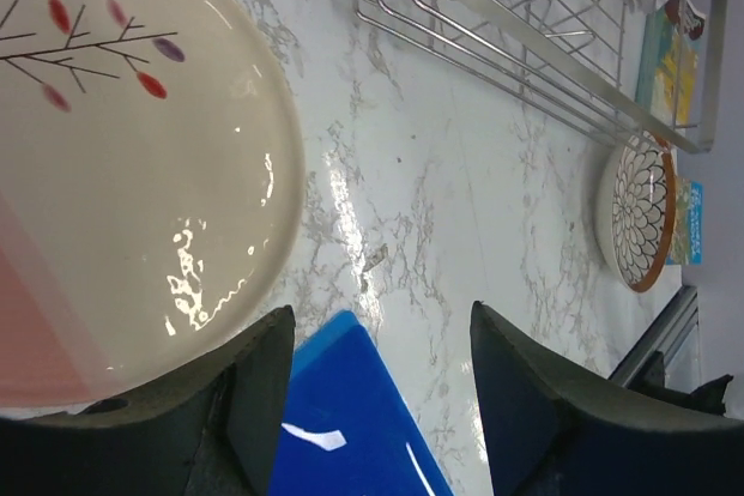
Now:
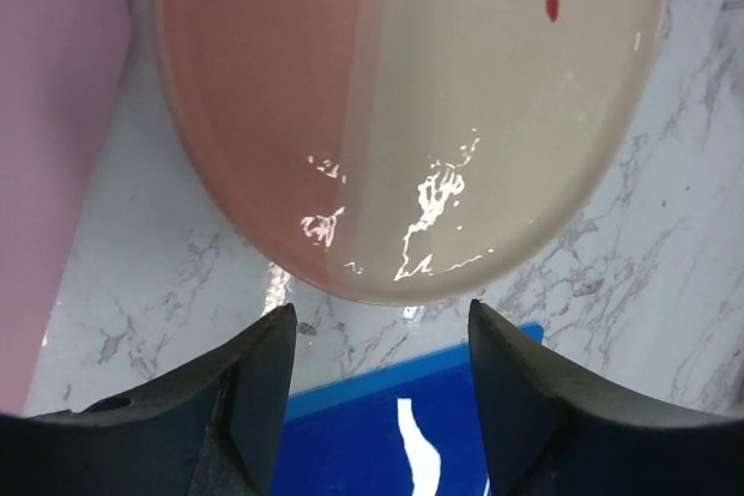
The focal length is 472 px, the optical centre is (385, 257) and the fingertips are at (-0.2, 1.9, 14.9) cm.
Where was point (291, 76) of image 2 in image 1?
out of view
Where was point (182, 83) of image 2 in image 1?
out of view
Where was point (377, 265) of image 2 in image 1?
[142, 351]
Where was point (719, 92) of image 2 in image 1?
[385, 57]
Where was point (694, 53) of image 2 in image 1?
[336, 42]
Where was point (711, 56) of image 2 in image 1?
[354, 37]
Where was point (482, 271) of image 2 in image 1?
[250, 296]
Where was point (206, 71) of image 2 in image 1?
out of view
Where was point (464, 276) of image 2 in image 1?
[236, 307]
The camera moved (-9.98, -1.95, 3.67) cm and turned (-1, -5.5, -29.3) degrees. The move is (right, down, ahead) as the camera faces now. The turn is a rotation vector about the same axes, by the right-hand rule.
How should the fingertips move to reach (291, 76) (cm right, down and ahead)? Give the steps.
In image 1: out of view, so can't triangulate
Depth by eye: about 14.9 cm
Right of the camera = (x - centre x) * depth / focal length = (291 - 385) * 14.9 / 472 = -3.0 cm
Down from the camera = (y - centre y) * depth / focal length = (76 - 257) * 14.9 / 472 = -5.7 cm
From the fingertips = (right, down, depth) - fingertips = (-3.0, -5.7, 14.9) - (-0.2, 1.9, 14.9) = (-2.8, -7.6, 0.0) cm
Would the fingertips close on that exact spot? no
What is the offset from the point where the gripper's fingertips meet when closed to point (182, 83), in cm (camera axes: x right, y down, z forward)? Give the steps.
In image 1: out of view, so can't triangulate
Depth by eye: about 13.3 cm
Right of the camera = (x - centre x) * depth / focal length = (182 - 385) * 13.3 / 472 = -5.7 cm
Down from the camera = (y - centre y) * depth / focal length = (83 - 257) * 13.3 / 472 = -4.9 cm
From the fingertips = (right, down, depth) - fingertips = (-5.7, -4.9, 13.3) - (-0.2, 1.9, 14.9) = (-5.5, -6.8, -1.6) cm
Would the fingertips close on that exact spot? no
